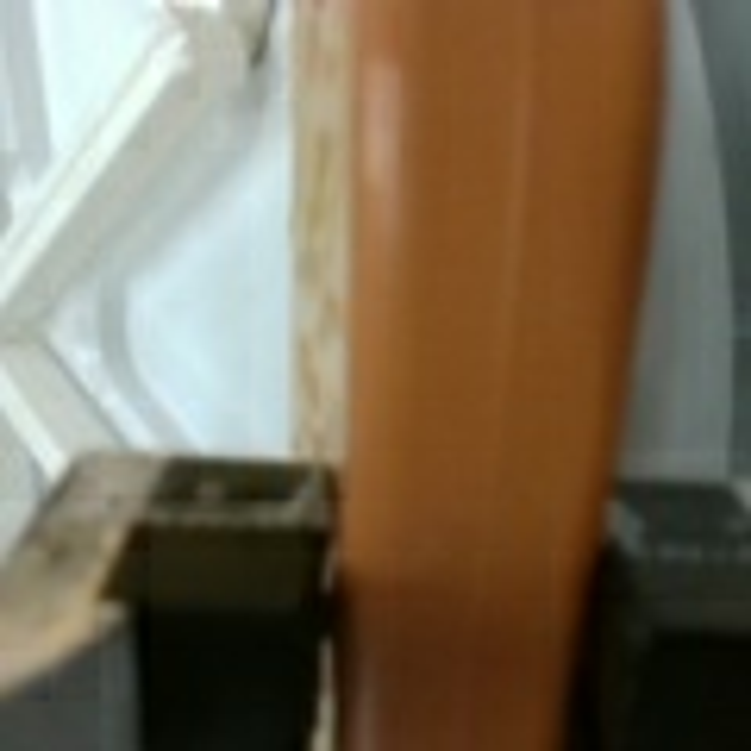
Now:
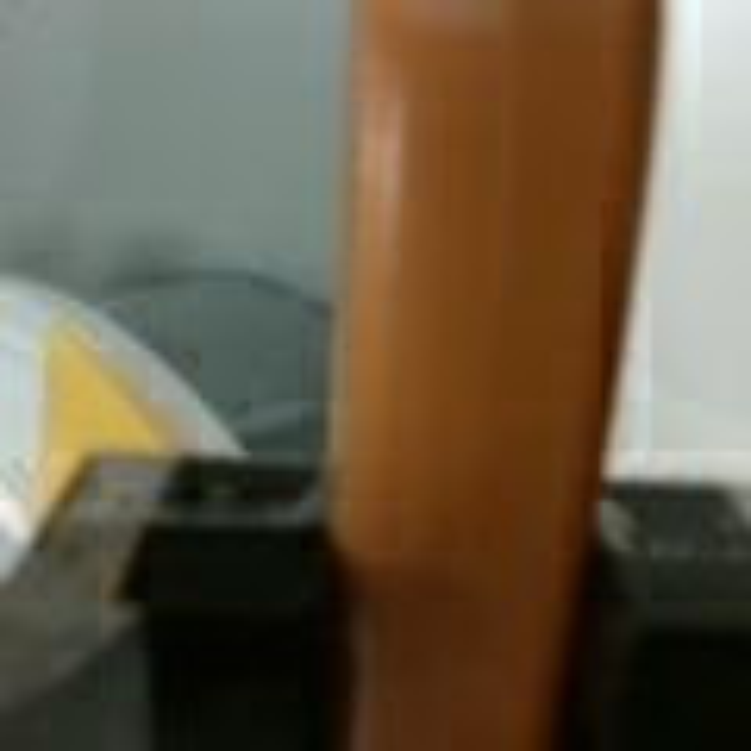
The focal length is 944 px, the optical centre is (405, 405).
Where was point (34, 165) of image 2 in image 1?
out of view
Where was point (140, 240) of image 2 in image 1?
out of view
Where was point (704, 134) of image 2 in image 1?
out of view
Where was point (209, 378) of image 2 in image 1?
out of view
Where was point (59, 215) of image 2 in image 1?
out of view
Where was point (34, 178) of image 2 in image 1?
out of view
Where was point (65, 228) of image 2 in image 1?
out of view
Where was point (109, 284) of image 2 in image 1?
out of view
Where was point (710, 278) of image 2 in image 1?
out of view
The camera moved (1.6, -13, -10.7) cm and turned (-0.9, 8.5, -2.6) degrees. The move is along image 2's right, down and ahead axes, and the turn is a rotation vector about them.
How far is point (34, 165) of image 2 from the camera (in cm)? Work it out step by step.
Same point in image 1: out of view, so can't triangulate
Depth ≈ 35.7 cm
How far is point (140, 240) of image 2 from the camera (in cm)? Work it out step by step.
Same point in image 1: out of view, so can't triangulate
Depth ≈ 33.3 cm
